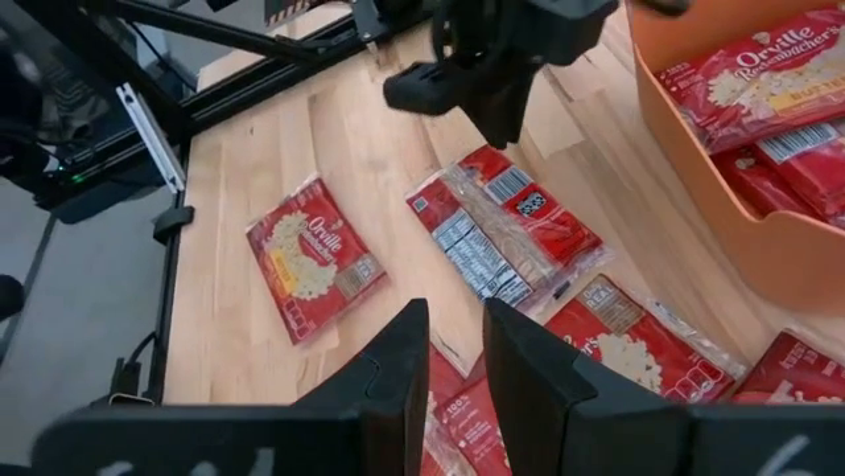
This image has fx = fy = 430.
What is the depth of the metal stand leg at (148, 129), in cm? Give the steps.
Real size ~ 15.3 cm
Endpoints: (124, 84), (181, 189)
Size in pixels = sqrt((181 - 124)**2 + (189 - 84)**2) = 119 px
Distance from the camera = focal length * real size / size in pixels = 430 * 15.3 / 119 = 55.3 cm
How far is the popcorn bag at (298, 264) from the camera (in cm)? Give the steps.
Real size ~ 10.2 cm
Endpoints: (268, 285), (352, 227)
Size in pixels = sqrt((352 - 268)**2 + (285 - 227)**2) = 102 px
Distance from the camera = focal length * real size / size in pixels = 430 * 10.2 / 102 = 43.0 cm
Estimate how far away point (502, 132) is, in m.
0.346
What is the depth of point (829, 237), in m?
0.187
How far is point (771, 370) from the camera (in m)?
0.251
